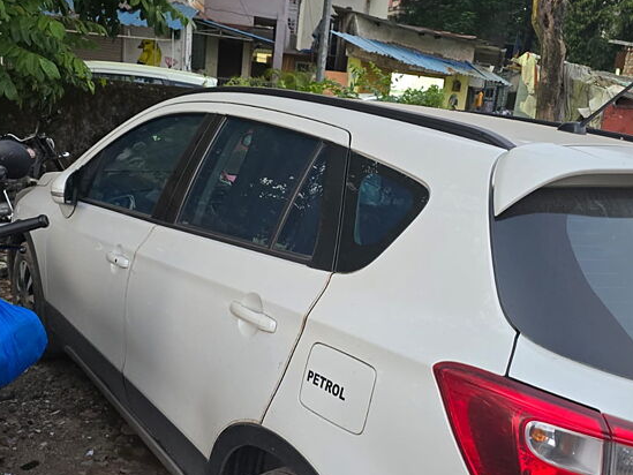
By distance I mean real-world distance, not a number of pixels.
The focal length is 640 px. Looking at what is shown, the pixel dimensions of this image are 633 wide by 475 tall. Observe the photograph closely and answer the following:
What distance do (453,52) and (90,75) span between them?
2092 cm

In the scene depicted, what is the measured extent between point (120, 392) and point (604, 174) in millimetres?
2220

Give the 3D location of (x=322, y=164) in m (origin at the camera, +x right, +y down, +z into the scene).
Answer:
(0.02, -0.23, 2.02)

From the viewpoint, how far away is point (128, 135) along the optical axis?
3129 mm

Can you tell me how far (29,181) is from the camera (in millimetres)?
6008

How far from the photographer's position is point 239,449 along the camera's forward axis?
202cm

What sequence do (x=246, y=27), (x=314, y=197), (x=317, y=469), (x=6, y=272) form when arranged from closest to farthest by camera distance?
(x=317, y=469) → (x=314, y=197) → (x=6, y=272) → (x=246, y=27)

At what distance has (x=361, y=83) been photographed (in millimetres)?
10231

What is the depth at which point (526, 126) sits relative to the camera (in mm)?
2217

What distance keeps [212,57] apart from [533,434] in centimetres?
2591

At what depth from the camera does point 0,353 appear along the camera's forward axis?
6.72ft

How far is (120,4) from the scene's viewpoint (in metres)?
6.66

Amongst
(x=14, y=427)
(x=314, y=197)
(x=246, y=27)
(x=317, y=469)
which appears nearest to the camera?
(x=317, y=469)

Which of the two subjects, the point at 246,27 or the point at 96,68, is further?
the point at 246,27

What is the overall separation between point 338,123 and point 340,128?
33mm

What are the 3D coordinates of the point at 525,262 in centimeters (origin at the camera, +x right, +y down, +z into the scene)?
(48, 6, 146)

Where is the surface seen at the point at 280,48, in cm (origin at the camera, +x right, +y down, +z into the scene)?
(-129, -682, 2324)

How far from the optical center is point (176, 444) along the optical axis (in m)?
2.39

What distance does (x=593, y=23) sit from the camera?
3060 centimetres

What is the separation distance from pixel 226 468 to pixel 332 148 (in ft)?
3.61

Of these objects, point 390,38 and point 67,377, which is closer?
point 67,377

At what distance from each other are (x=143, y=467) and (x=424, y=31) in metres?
22.4

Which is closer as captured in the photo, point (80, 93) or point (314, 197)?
point (314, 197)
